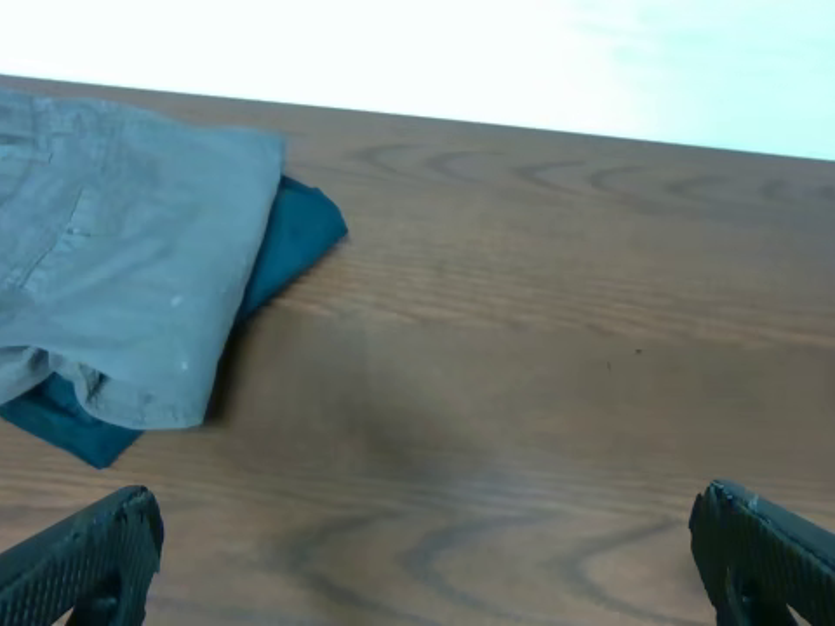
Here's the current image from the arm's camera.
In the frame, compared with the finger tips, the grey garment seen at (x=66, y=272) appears higher.
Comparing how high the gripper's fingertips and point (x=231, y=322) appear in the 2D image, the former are lower.
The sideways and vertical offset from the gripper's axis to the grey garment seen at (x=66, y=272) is 26.6 cm to the left and 8.1 cm down.
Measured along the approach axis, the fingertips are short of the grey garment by 31.1 cm.
